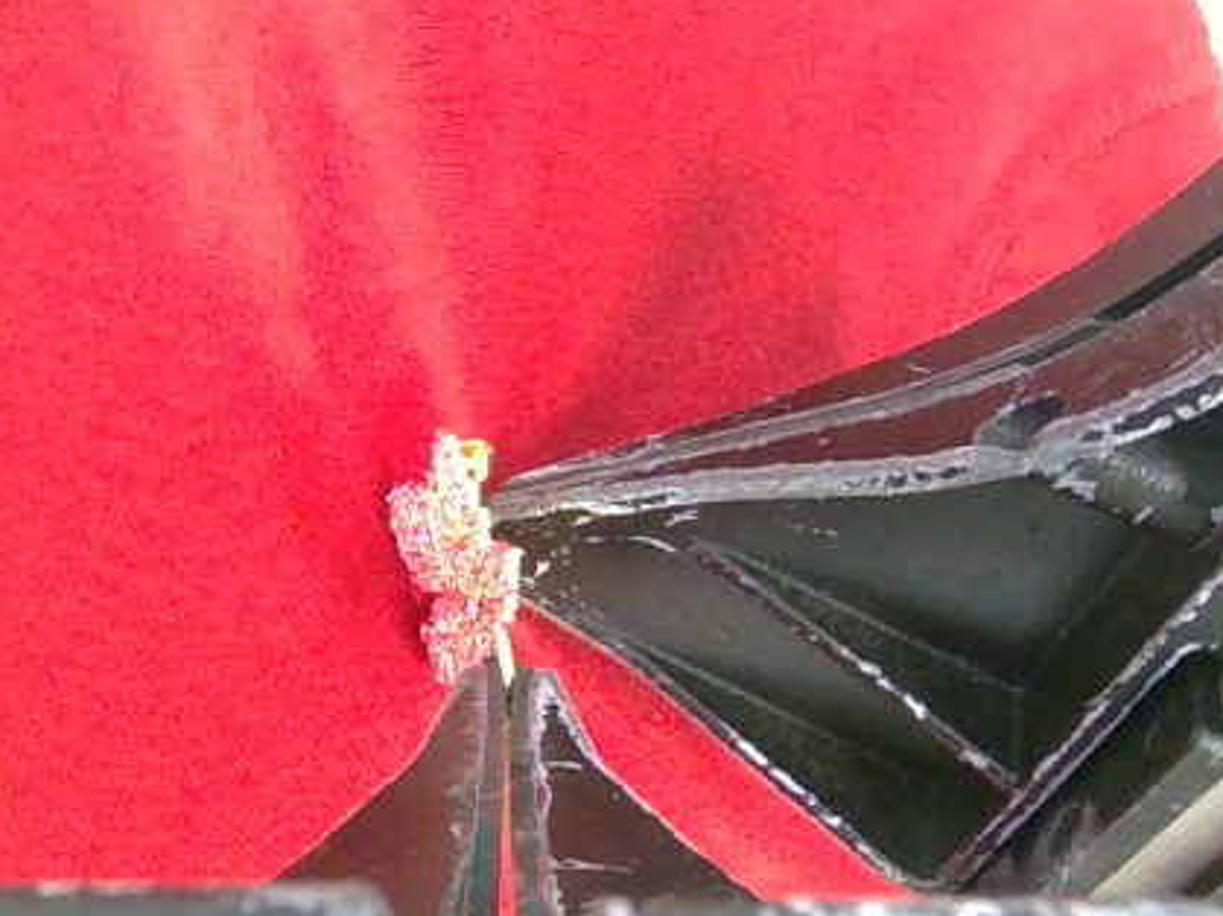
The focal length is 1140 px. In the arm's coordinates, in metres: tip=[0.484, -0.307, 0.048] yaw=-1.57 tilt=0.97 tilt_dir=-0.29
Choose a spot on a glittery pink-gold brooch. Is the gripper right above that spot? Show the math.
Glittery pink-gold brooch: at (462, 567)
Spot straight below the gripper: (436, 679)
Gap right in the picture ≈ 0.000 m
Gap up in the picture ≈ 0.017 m
Picture right, in the arm's axes = (cos(yaw), sin(yaw)) = (cos(-1.57), sin(-1.57)) = (0.001, -1.000)
Picture up, in the arm's axes = (-sin(yaw), cos(yaw)) = (1.000, 0.001)
Move = gap right · picture right + gap up · picture up = 0.000 · (0.001, -1.000) + 0.017 · (1.000, 0.001) = (0.017, 0.000) m
New position = tip + move = (0.484, -0.307) + (0.017, 0.000) = (0.501, -0.307) m
Distance to move = √(0.017² + 0.000²) = 0.017 m
Lined up (within 0.02 m)? 0.017 < 0.02, so yes
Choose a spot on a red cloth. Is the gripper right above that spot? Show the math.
Red cloth: at (65, 217)
Spot straight below the gripper: (436, 679)
Gap right in the picture ≈ -0.054 m
Gap up in the picture ≈ 0.065 m
Picture right, in the arm's axes = (cos(yaw), sin(yaw)) = (cos(-1.57), sin(-1.57)) = (0.001, -1.000)
Picture up, in the arm's axes = (-sin(yaw), cos(yaw)) = (1.000, 0.001)
Move = gap right · picture right + gap up · picture up = -0.054 · (0.001, -1.000) + 0.065 · (1.000, 0.001) = (0.065, 0.054) m
New position = tip + move = (0.484, -0.307) + (0.065, 0.054) = (0.549, -0.253) m
Distance to move = √(0.065² + 0.054²) = 0.085 m
Lined up (within 0.02 m)? 0.085 ≥ 0.02, so no
